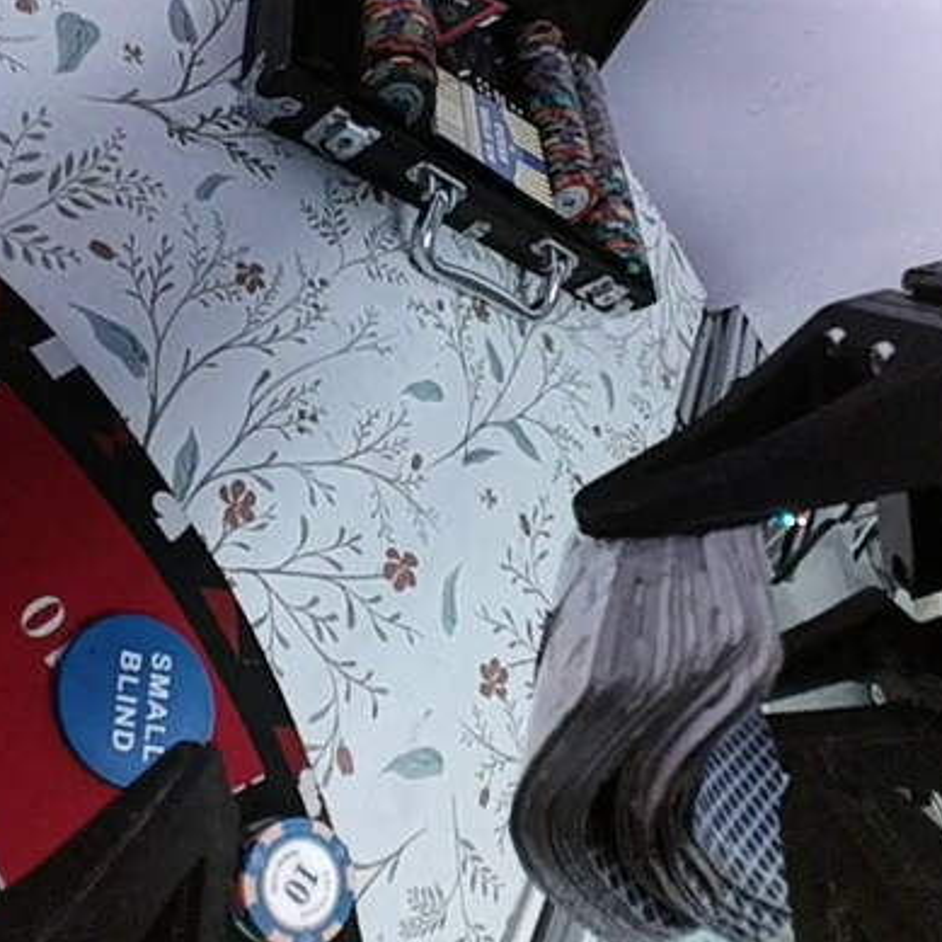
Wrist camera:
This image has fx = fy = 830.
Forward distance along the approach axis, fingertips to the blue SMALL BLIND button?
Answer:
73 mm ahead.
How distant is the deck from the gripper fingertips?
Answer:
21 mm.
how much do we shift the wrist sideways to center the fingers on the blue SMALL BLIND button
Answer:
About 102 mm to the left.
